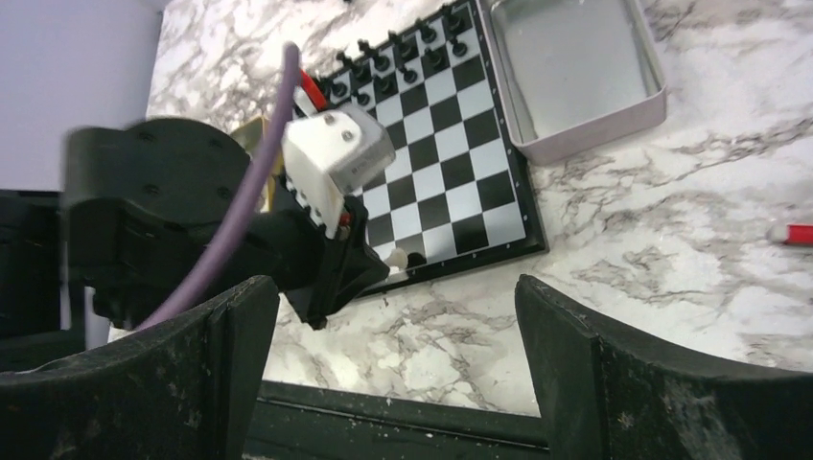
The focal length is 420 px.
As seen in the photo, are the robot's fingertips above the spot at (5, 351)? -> Yes.
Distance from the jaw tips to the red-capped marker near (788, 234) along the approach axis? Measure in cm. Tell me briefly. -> Around 8.7cm forward.
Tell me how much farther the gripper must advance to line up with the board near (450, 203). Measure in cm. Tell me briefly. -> 19.1cm ahead.
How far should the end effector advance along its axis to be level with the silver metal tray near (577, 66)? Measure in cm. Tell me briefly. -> Around 26.6cm to go.
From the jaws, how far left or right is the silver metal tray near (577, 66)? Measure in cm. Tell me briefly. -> For the silver metal tray near (577, 66): 15.5cm right.
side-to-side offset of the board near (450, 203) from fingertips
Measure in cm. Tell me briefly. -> From here, 4.4cm right.
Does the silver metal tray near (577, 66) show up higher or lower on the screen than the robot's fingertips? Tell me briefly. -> In the photo, the silver metal tray near (577, 66) appears higher than the robot's fingertips.
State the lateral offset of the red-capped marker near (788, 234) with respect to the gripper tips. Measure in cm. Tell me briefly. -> 24.8cm right, approximately.
